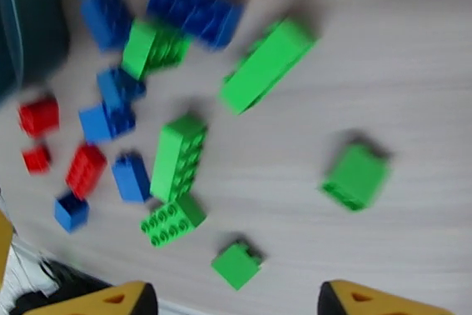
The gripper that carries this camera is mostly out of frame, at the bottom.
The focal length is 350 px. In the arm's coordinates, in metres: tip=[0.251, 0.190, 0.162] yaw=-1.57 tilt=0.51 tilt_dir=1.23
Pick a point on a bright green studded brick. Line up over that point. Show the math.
Bright green studded brick: at (288, 41)
Spot straight below the gripper: (357, 136)
Error right in the image ≈ -0.036 m
Error up in the image ≈ 0.059 m
Image right, in the arm's axes = (cos(yaw), sin(yaw)) = (cos(-1.57), sin(-1.57)) = (0.001, -1.000)
Image up, in the arm's axes = (-sin(yaw), cos(yaw)) = (1.000, 0.001)
Move = error right * image right + error up * image up = -0.036 * (0.001, -1.000) + 0.059 * (1.000, 0.001) = (0.059, 0.036) m
Goal = tip + move = (0.251, 0.190) + (0.059, 0.036) = (0.310, 0.226) m
Distance to move = sqrt(0.059^2 + 0.036^2) = 0.069 m
Lined up before the move (within 0.02 m)? 0.069 >= 0.02, so no
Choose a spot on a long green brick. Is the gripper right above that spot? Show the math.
Long green brick: at (181, 136)
Spot straight below the gripper: (357, 136)
Error right in the image ≈ -0.114 m
Error up in the image ≈ -0.008 m
Image right, in the arm's axes = (cos(yaw), sin(yaw)) = (cos(-1.57), sin(-1.57)) = (0.001, -1.000)
Image up, in the arm's axes = (-sin(yaw), cos(yaw)) = (1.000, 0.001)
Move = error right * image right + error up * image up = -0.114 * (0.001, -1.000) + (-0.008) * (1.000, 0.001) = (-0.008, 0.114) m
Goal = tip + move = (0.251, 0.190) + (-0.008, 0.114) = (0.243, 0.304) m
Distance to move = sqrt((-0.008)^2 + 0.114^2) = 0.114 m
Lined up (within 0.02 m)? 0.114 >= 0.02, so no
